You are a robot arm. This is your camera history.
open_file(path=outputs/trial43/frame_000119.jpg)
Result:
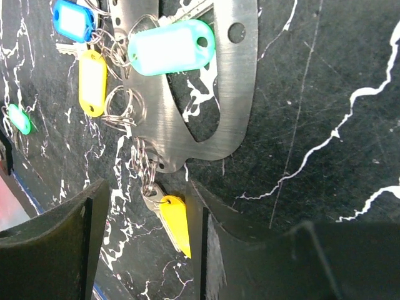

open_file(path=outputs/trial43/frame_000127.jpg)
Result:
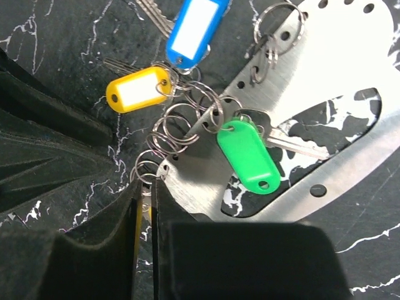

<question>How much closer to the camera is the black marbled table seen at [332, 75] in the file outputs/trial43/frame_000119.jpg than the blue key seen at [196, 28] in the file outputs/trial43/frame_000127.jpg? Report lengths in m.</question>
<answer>0.047</answer>
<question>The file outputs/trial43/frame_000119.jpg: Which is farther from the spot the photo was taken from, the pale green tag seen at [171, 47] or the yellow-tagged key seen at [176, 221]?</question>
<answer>yellow-tagged key</answer>
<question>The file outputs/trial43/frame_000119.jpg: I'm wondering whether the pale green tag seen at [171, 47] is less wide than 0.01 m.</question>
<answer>nope</answer>
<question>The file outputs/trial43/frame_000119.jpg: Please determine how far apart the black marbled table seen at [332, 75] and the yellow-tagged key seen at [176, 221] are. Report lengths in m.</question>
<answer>0.119</answer>
